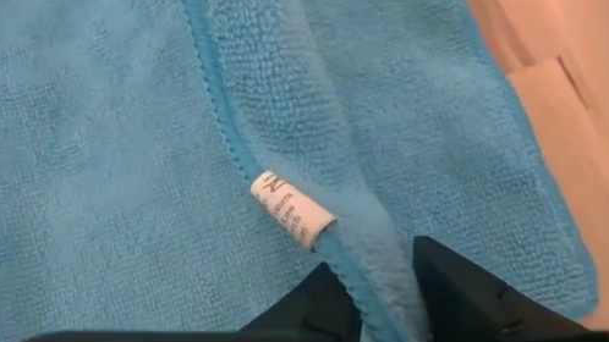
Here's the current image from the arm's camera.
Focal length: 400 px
the towel at <168, 76> horizontal offset from tool tip = left: 0.074 m
jaw tips to the towel at <168, 76> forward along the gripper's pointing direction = 0.045 m
vertical aim offset for the towel at <168, 76>, gripper frame = up: 0.042 m
